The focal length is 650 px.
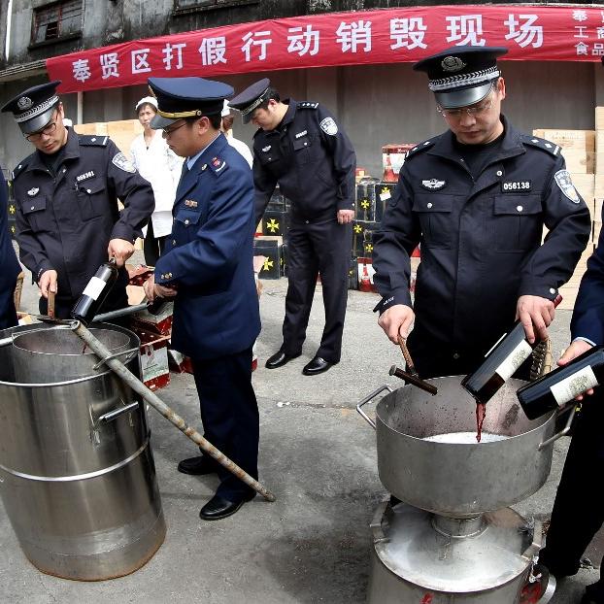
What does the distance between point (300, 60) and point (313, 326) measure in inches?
183

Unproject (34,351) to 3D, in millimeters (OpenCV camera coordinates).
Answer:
(-1165, 213, 2848)

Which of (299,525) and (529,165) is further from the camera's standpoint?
(299,525)

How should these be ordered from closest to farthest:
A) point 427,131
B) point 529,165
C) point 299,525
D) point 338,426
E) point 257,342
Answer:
point 529,165
point 299,525
point 338,426
point 257,342
point 427,131

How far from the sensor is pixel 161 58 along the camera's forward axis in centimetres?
1031

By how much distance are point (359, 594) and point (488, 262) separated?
4.65 ft

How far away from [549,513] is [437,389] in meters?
1.37

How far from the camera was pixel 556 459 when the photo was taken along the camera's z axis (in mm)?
3561

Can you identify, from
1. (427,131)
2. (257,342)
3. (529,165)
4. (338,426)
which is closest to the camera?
(529,165)

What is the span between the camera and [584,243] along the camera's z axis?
7.64ft

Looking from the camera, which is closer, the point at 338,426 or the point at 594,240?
the point at 338,426

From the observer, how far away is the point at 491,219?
95.5 inches

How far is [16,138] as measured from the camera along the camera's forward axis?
1541 centimetres

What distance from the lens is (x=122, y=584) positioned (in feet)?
8.91

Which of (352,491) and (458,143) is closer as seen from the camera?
(458,143)

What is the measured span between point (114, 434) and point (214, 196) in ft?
3.45

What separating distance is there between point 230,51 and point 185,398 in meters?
6.69

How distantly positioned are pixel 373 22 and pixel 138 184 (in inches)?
239

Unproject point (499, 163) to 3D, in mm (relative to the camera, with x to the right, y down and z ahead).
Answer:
(729, -510, 2412)

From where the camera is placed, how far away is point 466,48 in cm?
223

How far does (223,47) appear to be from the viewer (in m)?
9.63

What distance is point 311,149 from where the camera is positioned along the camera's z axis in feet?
15.6

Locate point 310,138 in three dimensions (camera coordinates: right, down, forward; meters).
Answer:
(0.06, -1.19, 4.75)
